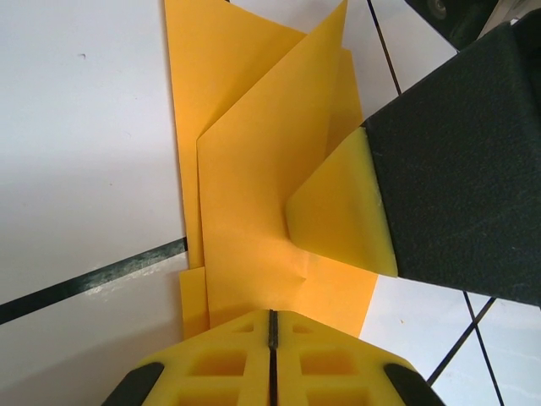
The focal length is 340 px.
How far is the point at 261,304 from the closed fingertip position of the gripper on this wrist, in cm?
1.3

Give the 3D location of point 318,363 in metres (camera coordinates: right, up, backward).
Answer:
(0.011, -0.035, -0.073)

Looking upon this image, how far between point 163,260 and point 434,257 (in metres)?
0.07

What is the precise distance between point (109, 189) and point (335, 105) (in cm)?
10.3

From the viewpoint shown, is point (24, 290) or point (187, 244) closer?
point (24, 290)

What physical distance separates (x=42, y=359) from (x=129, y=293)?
0.072 feet

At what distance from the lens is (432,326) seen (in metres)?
0.16

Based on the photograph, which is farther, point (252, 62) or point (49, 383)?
point (252, 62)

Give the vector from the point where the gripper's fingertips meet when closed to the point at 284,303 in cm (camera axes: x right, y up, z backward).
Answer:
(0.4, 0.2, -1.7)

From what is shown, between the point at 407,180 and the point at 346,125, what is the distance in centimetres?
8.6

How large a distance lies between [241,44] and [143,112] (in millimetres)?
49

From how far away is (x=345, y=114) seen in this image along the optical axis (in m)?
0.15

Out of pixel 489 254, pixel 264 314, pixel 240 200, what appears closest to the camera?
pixel 489 254

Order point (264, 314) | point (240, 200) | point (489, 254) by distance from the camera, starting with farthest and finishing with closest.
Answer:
point (240, 200) → point (264, 314) → point (489, 254)

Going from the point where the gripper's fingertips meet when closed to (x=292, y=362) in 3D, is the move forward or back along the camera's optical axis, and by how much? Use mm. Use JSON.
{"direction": "back", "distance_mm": 29}

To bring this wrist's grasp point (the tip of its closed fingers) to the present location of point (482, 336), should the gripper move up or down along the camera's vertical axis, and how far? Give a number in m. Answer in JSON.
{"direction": "down", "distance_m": 0.041}

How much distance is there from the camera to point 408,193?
0.231ft

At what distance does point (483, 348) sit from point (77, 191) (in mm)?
217

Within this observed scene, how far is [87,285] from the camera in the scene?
0.265 ft

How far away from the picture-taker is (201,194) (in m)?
0.10

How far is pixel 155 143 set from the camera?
0.319 ft

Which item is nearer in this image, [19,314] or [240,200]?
[19,314]

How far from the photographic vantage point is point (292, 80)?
12.9cm

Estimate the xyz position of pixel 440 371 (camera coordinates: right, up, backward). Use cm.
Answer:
(8.3, -8.1, -16.0)

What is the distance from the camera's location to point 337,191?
0.279 ft

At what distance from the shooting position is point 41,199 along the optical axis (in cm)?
7.8

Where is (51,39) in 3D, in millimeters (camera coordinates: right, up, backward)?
(-56, 43, -86)
